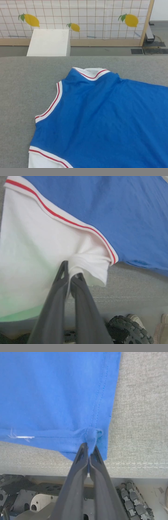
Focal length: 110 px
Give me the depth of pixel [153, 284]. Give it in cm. About 28.3 cm.
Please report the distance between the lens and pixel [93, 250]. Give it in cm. About 16.4 cm.
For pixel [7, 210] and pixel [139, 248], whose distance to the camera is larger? Pixel [139, 248].
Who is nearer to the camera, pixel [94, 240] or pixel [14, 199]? Pixel [14, 199].
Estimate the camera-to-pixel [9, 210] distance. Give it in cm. About 11.1 cm.
